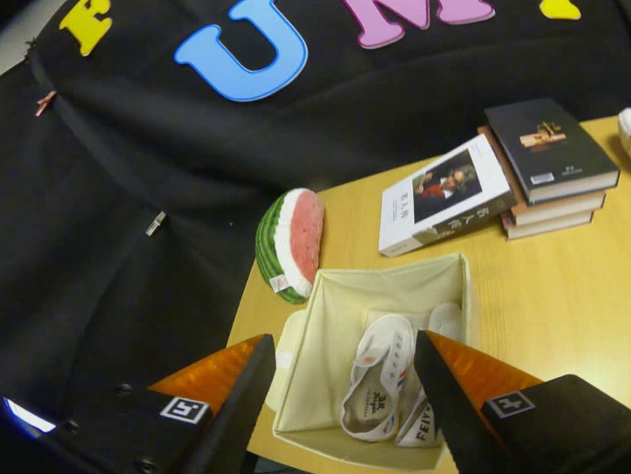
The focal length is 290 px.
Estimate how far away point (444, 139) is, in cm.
71.8
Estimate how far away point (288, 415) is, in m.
0.270
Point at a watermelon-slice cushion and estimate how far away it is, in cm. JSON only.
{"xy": [289, 231], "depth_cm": 58.3}
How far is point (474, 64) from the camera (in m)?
0.532
